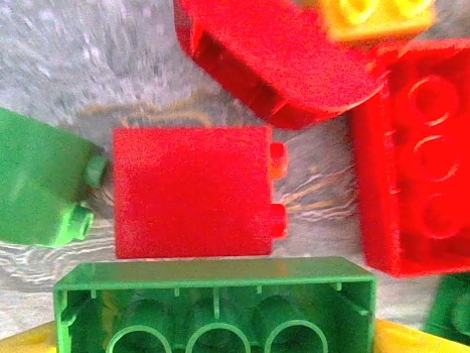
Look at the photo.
1. Which side of the photo, top or bottom, should a crop start from so that the red plastic brick seen at (x=192, y=195) disappears before the green lego seen at (x=179, y=346)?
Top.
2. With y measured upward from the image's bottom edge, which of the green lego seen at (x=179, y=346) or the red plastic brick seen at (x=192, y=195) comes first when sorting by y ascending?
The green lego.
